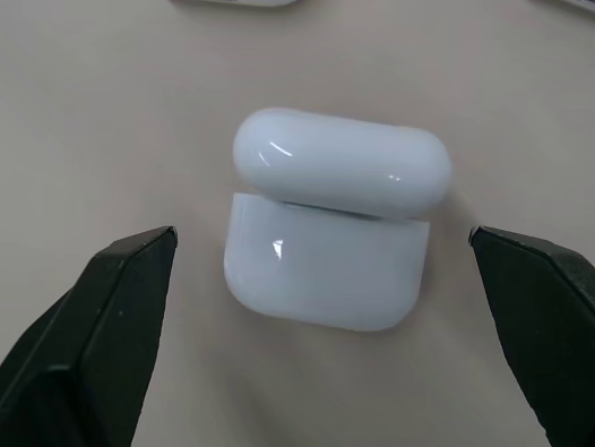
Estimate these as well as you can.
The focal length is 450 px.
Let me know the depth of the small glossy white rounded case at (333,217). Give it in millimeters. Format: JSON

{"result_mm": 103}

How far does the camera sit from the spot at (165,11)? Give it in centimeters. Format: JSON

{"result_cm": 12.0}

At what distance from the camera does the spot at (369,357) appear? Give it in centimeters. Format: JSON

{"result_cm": 11.0}

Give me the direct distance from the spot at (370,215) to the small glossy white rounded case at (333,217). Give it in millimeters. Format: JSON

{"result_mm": 8}

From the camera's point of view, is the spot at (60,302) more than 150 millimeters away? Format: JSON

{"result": false}

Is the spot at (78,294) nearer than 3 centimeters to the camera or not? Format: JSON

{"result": false}

